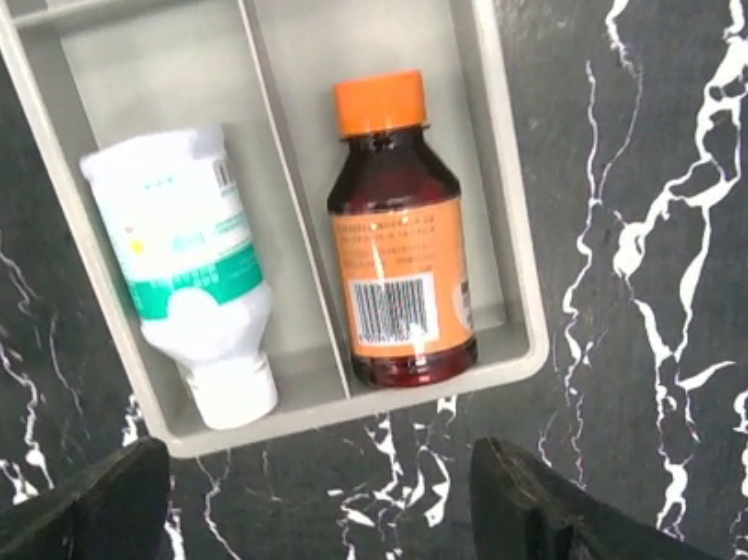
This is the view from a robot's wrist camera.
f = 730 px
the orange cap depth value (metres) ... 0.218
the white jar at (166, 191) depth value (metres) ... 0.216
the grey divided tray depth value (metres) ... 0.244
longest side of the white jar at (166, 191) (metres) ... 0.100
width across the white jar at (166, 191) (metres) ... 0.041
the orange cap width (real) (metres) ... 0.016
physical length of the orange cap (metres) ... 0.027
